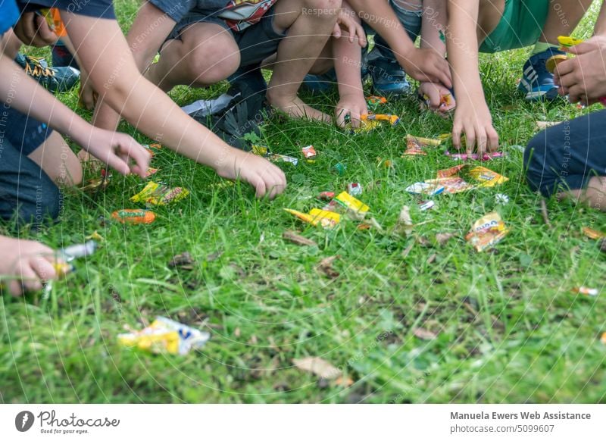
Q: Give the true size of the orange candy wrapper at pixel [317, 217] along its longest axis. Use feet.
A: Measured along its longest side, the orange candy wrapper at pixel [317, 217] is about 0.3 feet.
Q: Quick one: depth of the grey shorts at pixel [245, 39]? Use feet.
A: From the viewpoint of this photo, the grey shorts at pixel [245, 39] is 6.6 feet away.
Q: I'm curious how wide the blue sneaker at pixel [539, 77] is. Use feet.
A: The true width of the blue sneaker at pixel [539, 77] is 0.2 feet.
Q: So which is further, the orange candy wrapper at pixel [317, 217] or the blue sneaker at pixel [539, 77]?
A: In this photo, of the orange candy wrapper at pixel [317, 217] and the blue sneaker at pixel [539, 77], the more distant one is the blue sneaker.
